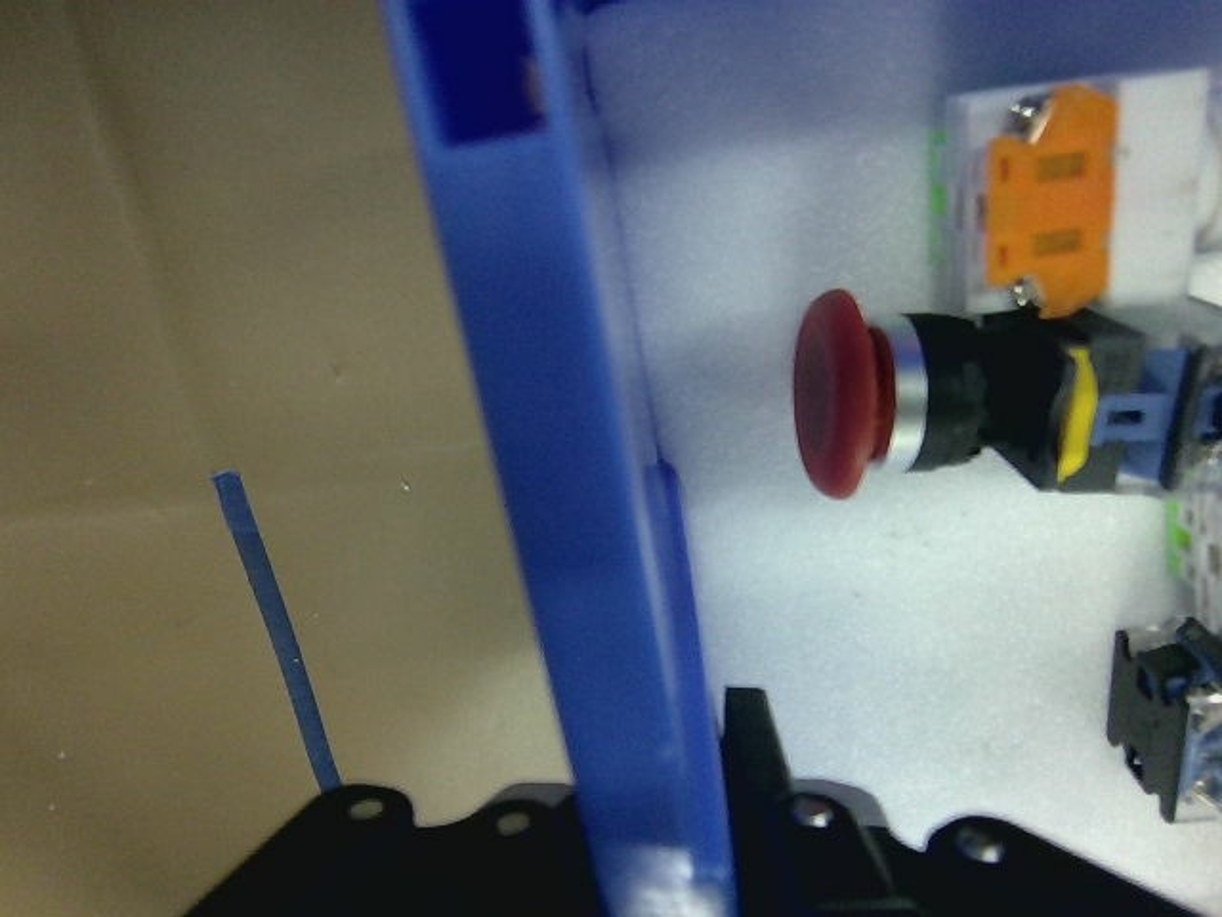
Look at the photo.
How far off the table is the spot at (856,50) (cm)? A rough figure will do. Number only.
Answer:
6
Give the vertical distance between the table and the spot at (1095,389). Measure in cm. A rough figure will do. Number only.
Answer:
11
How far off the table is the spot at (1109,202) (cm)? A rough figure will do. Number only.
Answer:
9
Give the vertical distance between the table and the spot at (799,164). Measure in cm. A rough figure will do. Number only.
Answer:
6
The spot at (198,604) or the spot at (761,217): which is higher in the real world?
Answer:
spot at (761,217)
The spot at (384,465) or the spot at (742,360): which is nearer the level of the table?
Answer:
spot at (384,465)
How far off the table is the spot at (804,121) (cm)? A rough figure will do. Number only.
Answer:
6
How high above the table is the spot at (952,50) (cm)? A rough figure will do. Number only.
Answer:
6
